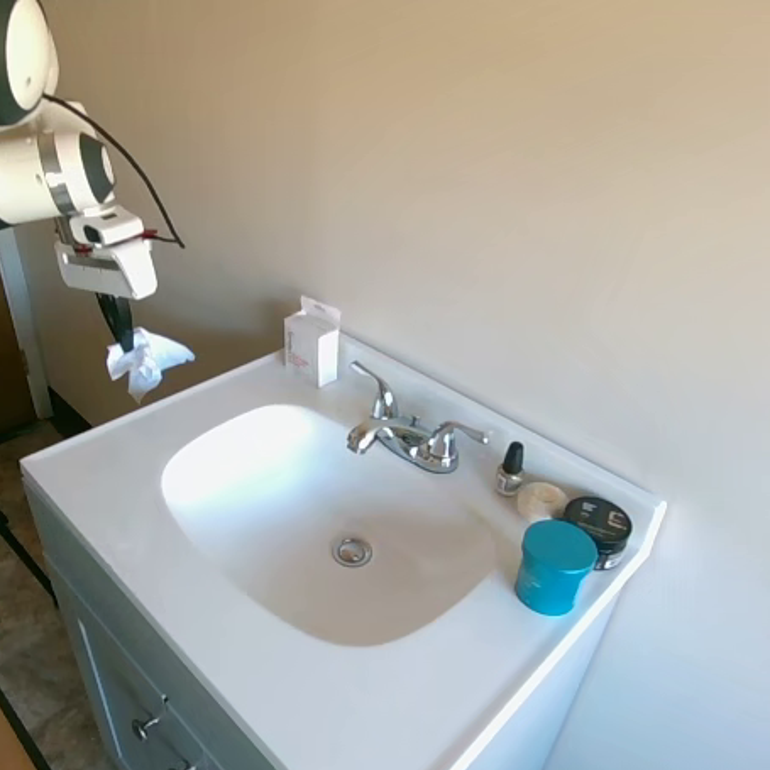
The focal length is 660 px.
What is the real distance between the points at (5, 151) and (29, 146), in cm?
2.7
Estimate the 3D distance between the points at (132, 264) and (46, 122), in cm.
19.2
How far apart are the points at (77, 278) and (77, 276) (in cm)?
0.3
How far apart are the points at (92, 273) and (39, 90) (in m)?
0.37
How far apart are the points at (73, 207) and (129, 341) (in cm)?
24.7
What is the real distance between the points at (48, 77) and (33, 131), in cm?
27.0
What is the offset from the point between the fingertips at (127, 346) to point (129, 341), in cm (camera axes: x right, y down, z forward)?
0.5, -0.7, -0.9
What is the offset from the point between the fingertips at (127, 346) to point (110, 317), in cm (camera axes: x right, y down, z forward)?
-1.6, -4.0, -3.0
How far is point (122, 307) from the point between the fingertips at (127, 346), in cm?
6.8
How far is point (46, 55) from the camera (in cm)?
57.5
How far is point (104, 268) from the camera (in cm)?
91.5
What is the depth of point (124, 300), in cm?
96.5
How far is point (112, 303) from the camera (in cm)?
95.8
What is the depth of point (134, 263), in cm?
87.8
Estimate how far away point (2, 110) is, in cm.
59.0
